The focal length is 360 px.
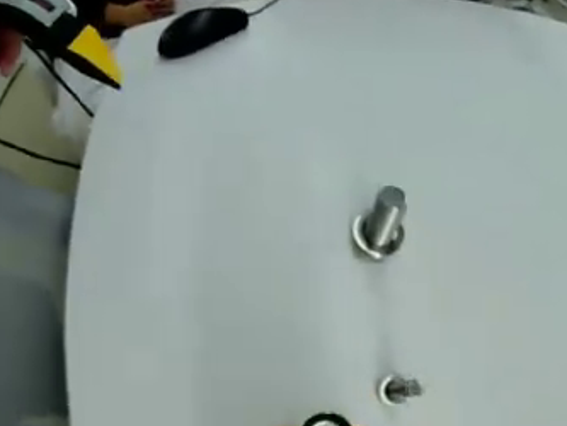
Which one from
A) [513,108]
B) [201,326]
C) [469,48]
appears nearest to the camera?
[201,326]

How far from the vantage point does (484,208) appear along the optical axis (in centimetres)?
26.9

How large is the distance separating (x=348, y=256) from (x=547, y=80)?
372 mm

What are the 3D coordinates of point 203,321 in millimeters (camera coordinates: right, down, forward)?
(-57, 74, 241)

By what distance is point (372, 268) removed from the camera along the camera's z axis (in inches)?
9.86

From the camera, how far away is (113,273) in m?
0.264

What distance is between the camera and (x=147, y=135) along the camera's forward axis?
330 mm

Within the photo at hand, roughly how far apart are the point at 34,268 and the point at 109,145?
13.8 centimetres

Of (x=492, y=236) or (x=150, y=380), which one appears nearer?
(x=150, y=380)

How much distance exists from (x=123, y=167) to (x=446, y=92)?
0.325 meters

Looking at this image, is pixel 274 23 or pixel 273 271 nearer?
pixel 273 271

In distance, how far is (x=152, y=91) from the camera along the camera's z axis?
362 mm

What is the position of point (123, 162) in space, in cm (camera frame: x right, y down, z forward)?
(-15.0, -5.2, 31.7)

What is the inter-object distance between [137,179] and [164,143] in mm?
42

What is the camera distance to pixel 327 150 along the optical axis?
30.2 cm

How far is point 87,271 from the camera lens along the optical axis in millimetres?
267

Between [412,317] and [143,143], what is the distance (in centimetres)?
27.9

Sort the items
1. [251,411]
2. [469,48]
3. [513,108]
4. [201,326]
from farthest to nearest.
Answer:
1. [469,48]
2. [513,108]
3. [201,326]
4. [251,411]

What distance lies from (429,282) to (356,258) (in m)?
0.057

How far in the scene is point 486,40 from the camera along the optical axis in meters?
0.388

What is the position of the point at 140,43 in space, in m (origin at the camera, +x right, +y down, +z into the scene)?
(-0.189, -0.231, 0.416)

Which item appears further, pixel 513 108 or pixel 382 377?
pixel 513 108

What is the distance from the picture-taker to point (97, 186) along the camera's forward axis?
12.10 inches
